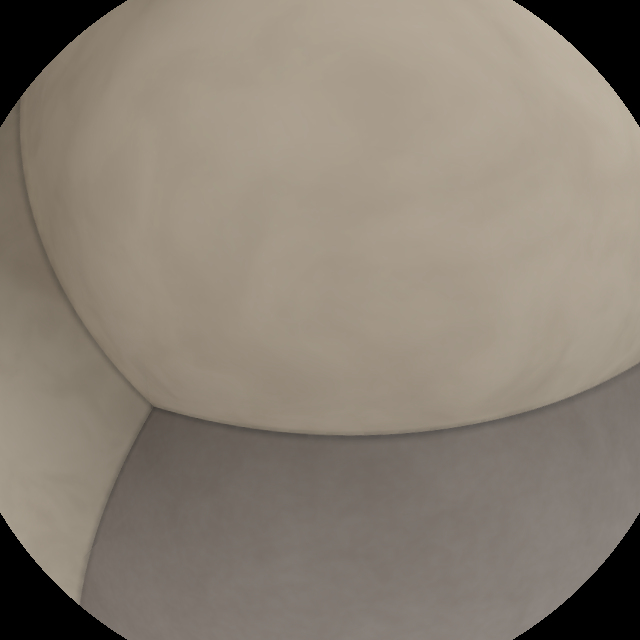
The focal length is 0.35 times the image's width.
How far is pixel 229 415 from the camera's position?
0.900 metres

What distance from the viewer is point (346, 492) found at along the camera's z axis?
63.5 cm

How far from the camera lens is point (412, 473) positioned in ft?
2.063

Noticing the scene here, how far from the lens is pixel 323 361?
0.561m

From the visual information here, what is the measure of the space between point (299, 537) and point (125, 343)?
1.038m

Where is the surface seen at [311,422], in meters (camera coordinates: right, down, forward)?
(-0.032, 0.388, 0.793)

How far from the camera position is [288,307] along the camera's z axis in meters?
0.472

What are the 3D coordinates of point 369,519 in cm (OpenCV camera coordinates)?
(16.6, 66.9, 53.3)

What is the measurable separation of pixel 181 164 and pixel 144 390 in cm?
128.6

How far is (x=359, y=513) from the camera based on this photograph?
55.9 cm

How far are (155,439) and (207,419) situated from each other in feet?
1.360

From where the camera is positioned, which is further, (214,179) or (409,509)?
(409,509)

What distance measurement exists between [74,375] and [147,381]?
0.473 meters

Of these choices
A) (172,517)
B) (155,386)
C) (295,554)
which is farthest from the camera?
(155,386)

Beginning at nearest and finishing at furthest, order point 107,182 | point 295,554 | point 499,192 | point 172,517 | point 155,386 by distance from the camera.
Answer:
point 499,192 → point 107,182 → point 295,554 → point 172,517 → point 155,386

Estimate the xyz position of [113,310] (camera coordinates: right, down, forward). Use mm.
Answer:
(-788, -36, 603)

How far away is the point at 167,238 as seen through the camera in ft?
1.318

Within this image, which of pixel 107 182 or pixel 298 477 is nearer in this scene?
pixel 107 182

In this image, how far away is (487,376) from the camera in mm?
516

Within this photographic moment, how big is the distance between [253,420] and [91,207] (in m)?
1.002

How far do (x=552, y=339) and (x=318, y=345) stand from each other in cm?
68.3

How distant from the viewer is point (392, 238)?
13.72 inches
